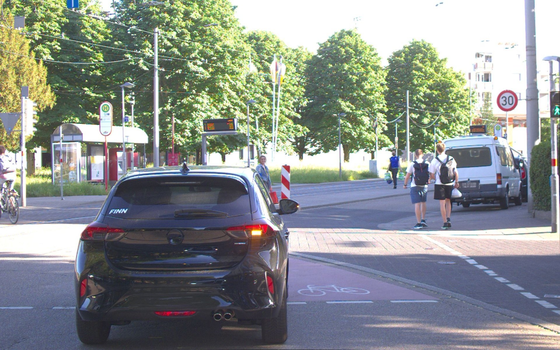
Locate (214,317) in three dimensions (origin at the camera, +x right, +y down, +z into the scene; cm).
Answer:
(-47, 106, 729)

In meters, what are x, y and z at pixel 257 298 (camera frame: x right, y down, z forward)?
(-0.16, 0.93, 7.39)

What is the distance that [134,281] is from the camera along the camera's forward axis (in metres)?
7.46

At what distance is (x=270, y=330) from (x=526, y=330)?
2.61m

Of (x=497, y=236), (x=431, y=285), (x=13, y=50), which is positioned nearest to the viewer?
(x=431, y=285)

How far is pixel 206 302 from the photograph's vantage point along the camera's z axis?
24.0ft

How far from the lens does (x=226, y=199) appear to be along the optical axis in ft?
25.3

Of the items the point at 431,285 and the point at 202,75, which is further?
the point at 202,75

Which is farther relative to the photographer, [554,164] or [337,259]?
[554,164]

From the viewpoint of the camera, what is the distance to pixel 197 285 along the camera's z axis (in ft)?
23.7

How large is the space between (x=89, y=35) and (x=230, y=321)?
56.6m

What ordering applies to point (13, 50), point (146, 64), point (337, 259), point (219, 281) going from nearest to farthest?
point (219, 281)
point (337, 259)
point (13, 50)
point (146, 64)

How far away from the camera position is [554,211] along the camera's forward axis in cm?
2369

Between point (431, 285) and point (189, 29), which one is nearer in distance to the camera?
point (431, 285)

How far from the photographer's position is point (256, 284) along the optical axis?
744 centimetres

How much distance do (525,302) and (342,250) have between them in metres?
5.97

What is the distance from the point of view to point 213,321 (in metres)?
7.31

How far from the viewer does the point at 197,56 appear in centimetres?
5750

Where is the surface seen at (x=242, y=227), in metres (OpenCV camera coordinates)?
(-0.27, 0.42, 7.44)

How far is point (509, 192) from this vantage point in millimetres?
28713

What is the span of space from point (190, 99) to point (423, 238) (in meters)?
42.9

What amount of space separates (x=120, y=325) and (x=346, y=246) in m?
10.0

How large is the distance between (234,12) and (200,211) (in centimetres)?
5388
